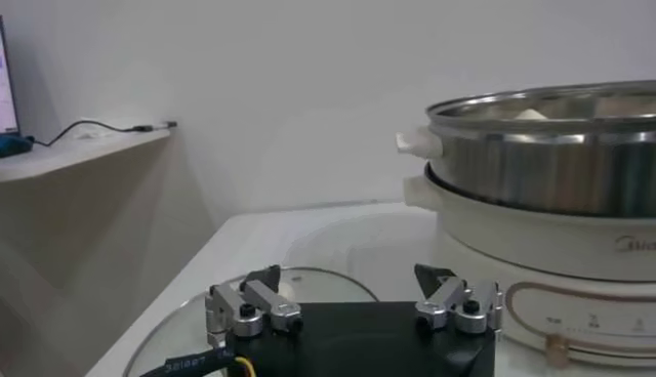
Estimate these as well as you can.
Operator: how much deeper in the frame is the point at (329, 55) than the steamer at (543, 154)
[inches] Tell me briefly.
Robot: 15.7 inches, approximately.
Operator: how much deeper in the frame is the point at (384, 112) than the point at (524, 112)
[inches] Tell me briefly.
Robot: 9.8 inches, approximately.
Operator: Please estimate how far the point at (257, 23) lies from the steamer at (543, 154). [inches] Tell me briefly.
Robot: Around 22.6 inches, point to point.
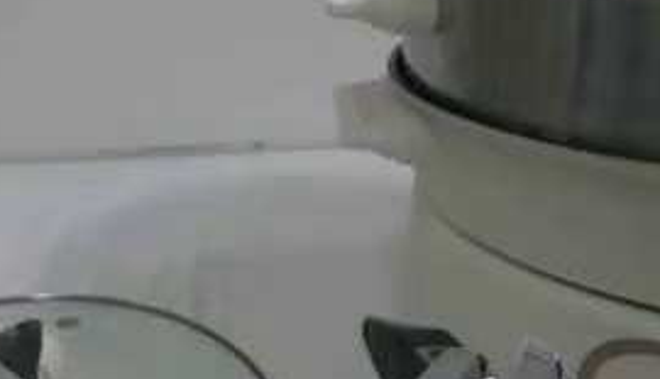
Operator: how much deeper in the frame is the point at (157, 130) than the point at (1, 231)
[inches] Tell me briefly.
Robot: 5.6 inches, approximately.
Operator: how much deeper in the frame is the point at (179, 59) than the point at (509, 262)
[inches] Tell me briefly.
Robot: 13.6 inches, approximately.
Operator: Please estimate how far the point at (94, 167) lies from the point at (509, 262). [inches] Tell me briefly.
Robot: Around 17.6 inches, point to point.
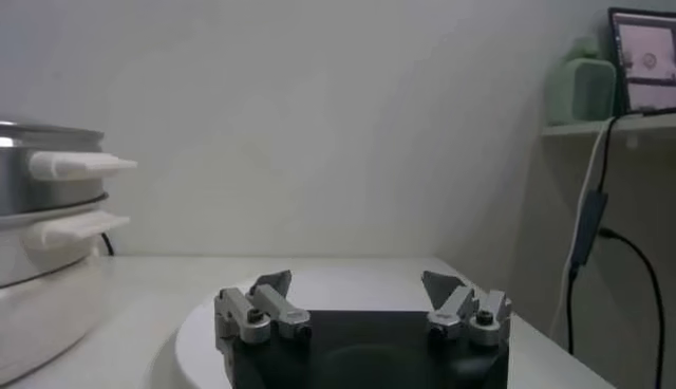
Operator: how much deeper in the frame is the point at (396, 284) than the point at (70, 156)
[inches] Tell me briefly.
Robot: 10.6 inches, approximately.
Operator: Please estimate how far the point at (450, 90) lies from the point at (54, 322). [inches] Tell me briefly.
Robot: Around 27.6 inches, point to point.
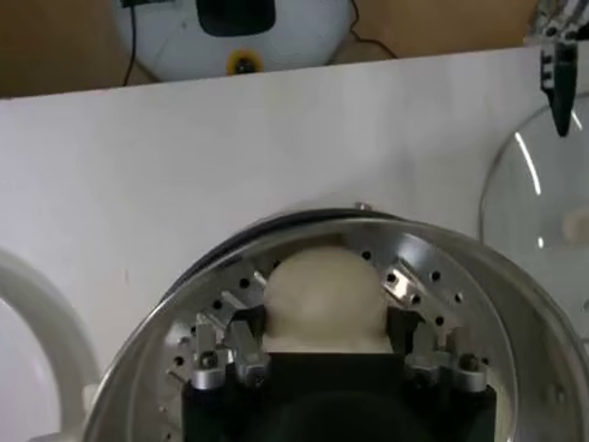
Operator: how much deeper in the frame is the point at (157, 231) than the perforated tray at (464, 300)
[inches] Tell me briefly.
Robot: 4.7 inches, approximately.
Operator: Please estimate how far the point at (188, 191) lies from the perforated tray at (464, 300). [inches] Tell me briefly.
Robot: Around 10.8 inches, point to point.
